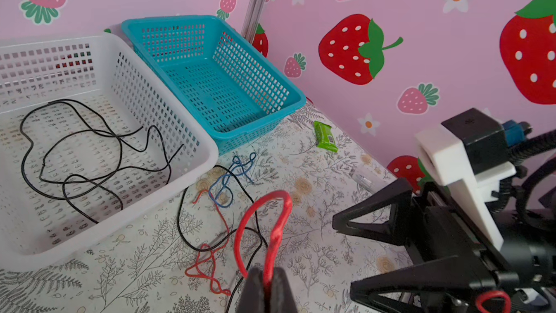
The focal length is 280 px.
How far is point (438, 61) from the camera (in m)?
0.600
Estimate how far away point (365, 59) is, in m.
0.703
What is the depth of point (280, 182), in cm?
55.1
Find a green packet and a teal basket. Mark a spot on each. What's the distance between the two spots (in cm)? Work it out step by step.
Green packet: at (324, 137), depth ≈ 67.4 cm
Teal basket: at (239, 96), depth ≈ 68.6 cm
Gap in the image plane ≈ 22.9 cm
Depth gap = 68.6 - 67.4 = 1.2 cm
Distance = √(gap in the image plane² + depth gap²) = √(22.9² + 1.2²) = 22.9 cm
